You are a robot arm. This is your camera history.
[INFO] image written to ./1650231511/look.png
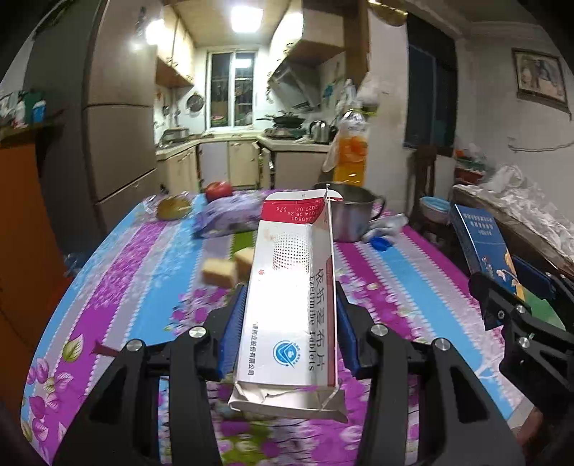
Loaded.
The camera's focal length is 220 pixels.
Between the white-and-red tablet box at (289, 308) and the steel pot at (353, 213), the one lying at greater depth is the steel pot.
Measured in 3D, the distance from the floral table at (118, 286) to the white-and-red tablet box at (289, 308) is 33.9 cm.
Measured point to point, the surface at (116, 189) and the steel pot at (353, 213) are 85.8 cm apart.
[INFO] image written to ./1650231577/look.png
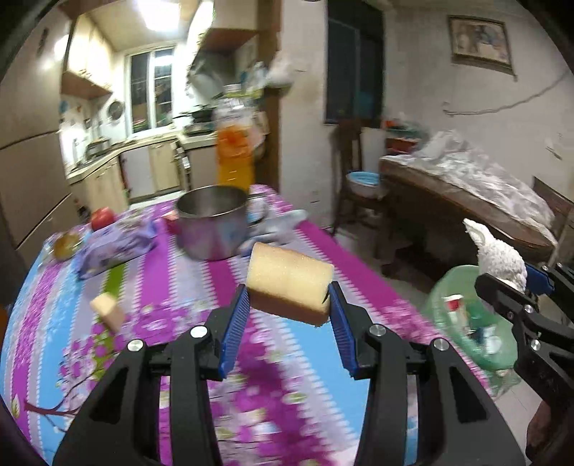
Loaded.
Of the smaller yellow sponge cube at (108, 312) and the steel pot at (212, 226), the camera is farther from the steel pot.
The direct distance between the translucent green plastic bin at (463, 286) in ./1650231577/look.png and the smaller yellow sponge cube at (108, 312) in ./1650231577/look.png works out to 63.3 cm.
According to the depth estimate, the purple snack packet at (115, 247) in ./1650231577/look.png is 31.0 cm from the camera.
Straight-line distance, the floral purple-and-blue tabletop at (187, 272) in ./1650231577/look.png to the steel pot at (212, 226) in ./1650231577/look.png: 9.0 cm.
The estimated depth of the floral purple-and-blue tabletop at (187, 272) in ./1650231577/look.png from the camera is 33.1 cm.
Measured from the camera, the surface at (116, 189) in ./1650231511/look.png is 65.7 cm away.
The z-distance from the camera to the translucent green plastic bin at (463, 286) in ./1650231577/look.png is 35.7 cm.
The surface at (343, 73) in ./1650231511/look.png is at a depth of 138.6 cm.
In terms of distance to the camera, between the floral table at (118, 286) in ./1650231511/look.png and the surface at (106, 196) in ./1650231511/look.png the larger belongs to the surface at (106, 196) in ./1650231511/look.png.
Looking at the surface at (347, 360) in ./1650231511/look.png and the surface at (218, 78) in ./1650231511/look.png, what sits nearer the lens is the surface at (347, 360) in ./1650231511/look.png.
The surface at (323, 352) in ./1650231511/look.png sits 8.5 cm from the camera.
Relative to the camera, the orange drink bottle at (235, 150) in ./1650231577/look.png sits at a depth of 45.6 cm.
